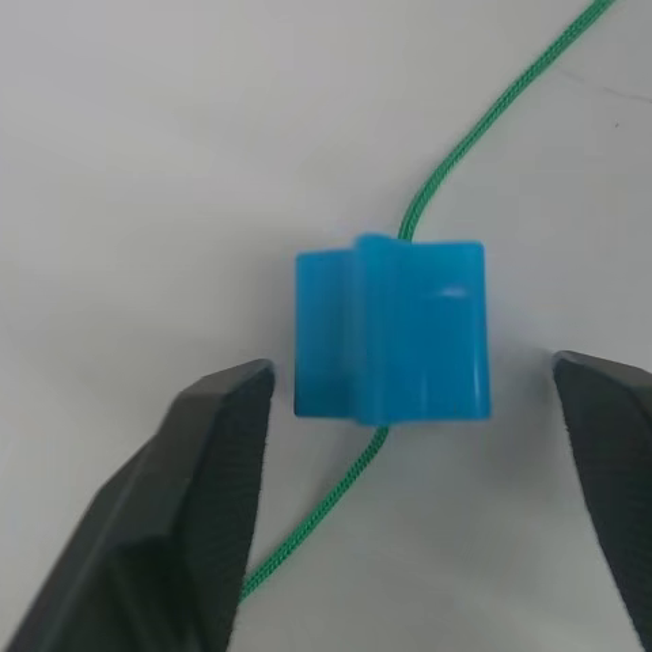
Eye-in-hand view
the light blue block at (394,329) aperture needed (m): 0.03
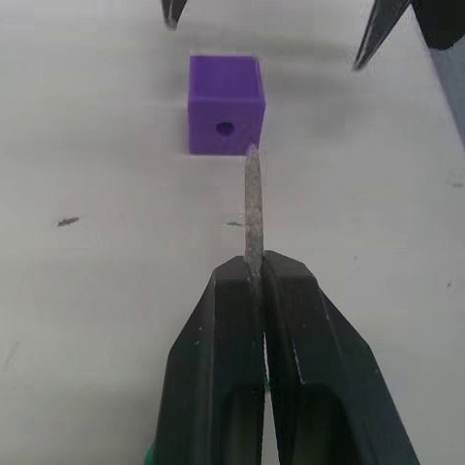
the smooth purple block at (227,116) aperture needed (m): 0.03
